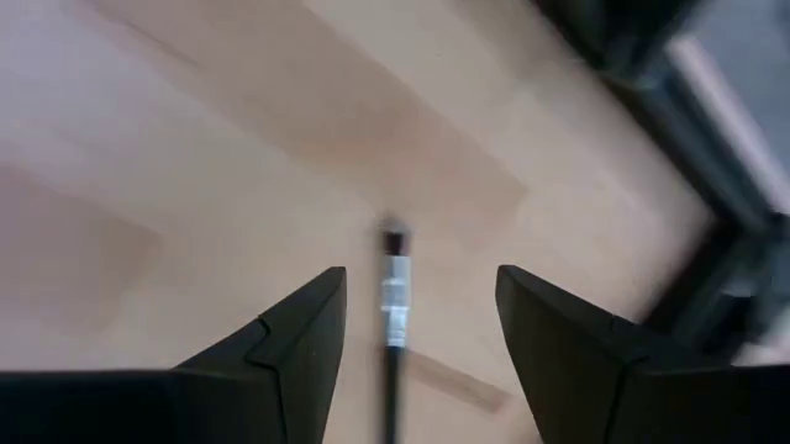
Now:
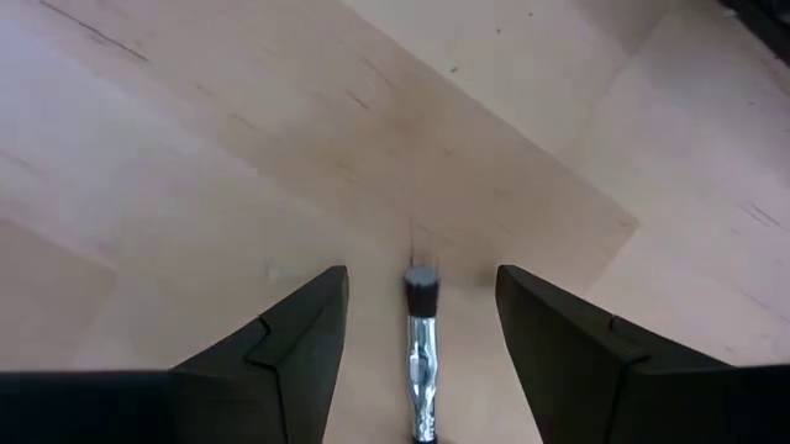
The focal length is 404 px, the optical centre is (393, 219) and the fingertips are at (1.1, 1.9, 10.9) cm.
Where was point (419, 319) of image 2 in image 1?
[396, 257]
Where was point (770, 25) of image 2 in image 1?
[594, 70]
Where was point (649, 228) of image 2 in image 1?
[535, 193]
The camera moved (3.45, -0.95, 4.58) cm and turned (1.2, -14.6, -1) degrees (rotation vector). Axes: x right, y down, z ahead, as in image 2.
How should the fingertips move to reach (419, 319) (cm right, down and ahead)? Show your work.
In image 1: (396, 257)
Lens distortion: small
Corrected for the turn = (396, 257) rotated by (-1.2, 14.6, 1) degrees = (501, 268)
Parallax in x = 501 − 419 = 82 px
Pixels from centre = 501 − 393 = 108 px
Depth = (focal length × move right − pixels from centre × move ahead) ÷ parallax = (404 × 3.45 − 108 × 4.58) ÷ 82 = (1393.8 − 494.64) ÷ 82 = 899.16 ÷ 82 = 11.0 cm
Right of the camera = (x − centre x) × depth ÷ focal length = (419 − 393) × 11.0 ÷ 404 = 0.7 cm
Down from the camera = (y − centre y) × depth ÷ focal length = (319 − 219) × 11.0 ÷ 404 = 2.7 cm
Offset = (right, down, depth) − fingertips = (0.7, 2.7, 11.0) − (1.1, 1.9, 10.9) = (-0.4, 0.8, 0.1) cm
Between the fingers? yes
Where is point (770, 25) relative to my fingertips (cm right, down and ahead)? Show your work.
In image 1: (594, 70)
Lens distortion: small
Corrected for the turn = (594, 70) rotated by (-1.2, 14.6, 1) degrees = (745, 58)
Parallax in y = 58 − 25 = 33 px
Pixels from centre = 58 − 219 = -161 px
Depth = (focal length × move down − pixels from centre × move ahead) ÷ parallax = (404 × (-0.95) − (-161) × 4.58) ÷ 33 = (-383.8 − (-737.38)) ÷ 33 = 353.58 ÷ 33 = 10.7 cm
Right of the camera = (x − centre x) × depth ÷ focal length = (770 − 393) × 10.7 ÷ 404 = 10.0 cm
Down from the camera = (y − centre y) × depth ÷ focal length = (25 − 219) × 10.7 ÷ 404 = -5.1 cm
Offset = (right, down, depth) − fingertips = (10.0, -5.1, 10.7) − (1.1, 1.9, 10.9) = (8.9, -7.0, -0.2) cm
Between the fingers? no
